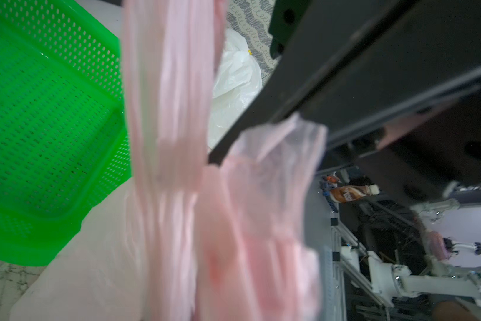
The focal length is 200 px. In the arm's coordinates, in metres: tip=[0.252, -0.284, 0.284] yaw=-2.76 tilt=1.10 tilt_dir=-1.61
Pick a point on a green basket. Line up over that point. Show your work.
Green basket: at (33, 147)
Going straight down, the gripper lands at: (95, 250)
Offset right in the picture ≈ -0.106 m
Offset up in the picture ≈ 0.116 m
Picture right, in the arm's axes = (cos(yaw), sin(yaw)) = (cos(-2.76), sin(-2.76)) = (-0.928, -0.372)
Picture up, in the arm's axes = (-sin(yaw), cos(yaw)) = (0.372, -0.928)
Move = offset right × picture right + offset up × picture up = -0.106 × (-0.928, -0.372) + 0.116 × (0.372, -0.928) = (0.142, -0.068) m
Target = tip + move = (0.252, -0.284) + (0.142, -0.068) = (0.394, -0.352) m
Distance to move = √(0.142² + (-0.068)²) = 0.157 m
Already lined up (within 0.02 m)? 0.157 ≥ 0.02, so no
